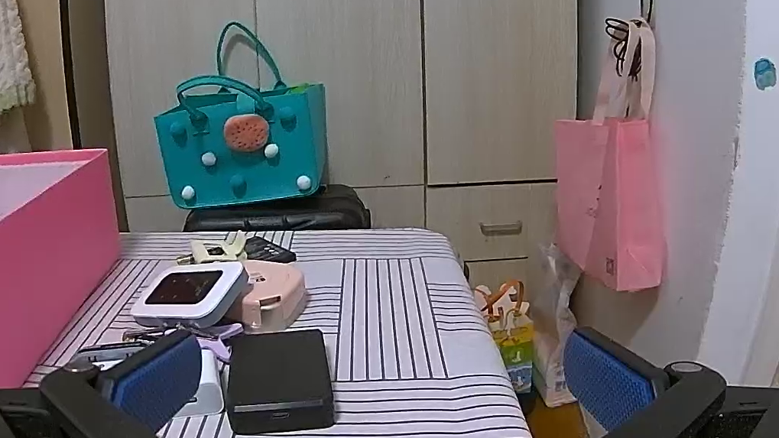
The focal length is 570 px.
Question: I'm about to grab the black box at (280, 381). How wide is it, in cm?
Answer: About 6.2 centimetres, judging by the image.

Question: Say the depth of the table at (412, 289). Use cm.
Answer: Estimated at 47.7 centimetres.

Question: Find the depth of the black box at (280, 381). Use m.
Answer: Maybe 0.320 metres.

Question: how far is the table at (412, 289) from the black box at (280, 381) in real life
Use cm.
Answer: ~18.2 centimetres

